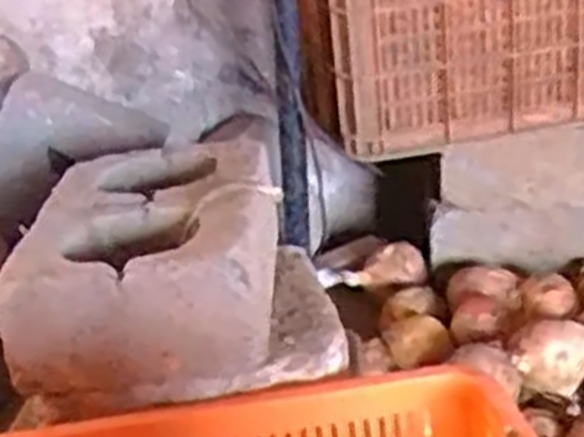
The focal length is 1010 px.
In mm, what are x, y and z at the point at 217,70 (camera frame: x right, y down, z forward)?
(-122, -241, 1650)

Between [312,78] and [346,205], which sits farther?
[346,205]

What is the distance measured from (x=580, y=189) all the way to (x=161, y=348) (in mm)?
756

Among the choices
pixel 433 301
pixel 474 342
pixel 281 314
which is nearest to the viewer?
pixel 281 314

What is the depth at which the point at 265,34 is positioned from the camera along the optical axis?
5.338ft

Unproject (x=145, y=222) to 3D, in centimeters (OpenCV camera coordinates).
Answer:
(-14.6, 0.4, 100.5)

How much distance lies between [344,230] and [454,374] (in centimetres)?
94.5

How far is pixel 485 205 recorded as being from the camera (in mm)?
1443

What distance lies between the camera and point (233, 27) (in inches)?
63.44

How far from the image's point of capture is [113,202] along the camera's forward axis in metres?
1.034

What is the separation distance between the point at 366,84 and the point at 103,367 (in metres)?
0.555

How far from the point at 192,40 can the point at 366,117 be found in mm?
435

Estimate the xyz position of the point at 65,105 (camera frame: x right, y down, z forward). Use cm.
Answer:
(-32.9, -16.4, 145.1)

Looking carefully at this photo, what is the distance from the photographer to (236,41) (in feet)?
5.320

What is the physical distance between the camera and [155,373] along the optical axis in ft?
2.935

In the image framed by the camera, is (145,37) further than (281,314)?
Yes

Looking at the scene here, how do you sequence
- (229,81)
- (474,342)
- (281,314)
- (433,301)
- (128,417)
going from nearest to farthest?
(128,417) < (281,314) < (474,342) < (433,301) < (229,81)

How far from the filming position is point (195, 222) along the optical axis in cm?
97.0

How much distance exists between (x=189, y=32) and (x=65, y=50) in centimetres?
20.7

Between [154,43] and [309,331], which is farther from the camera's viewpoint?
[154,43]

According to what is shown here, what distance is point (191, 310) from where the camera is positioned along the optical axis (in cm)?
85.7

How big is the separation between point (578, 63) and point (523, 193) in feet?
0.677

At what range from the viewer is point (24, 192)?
149.5cm
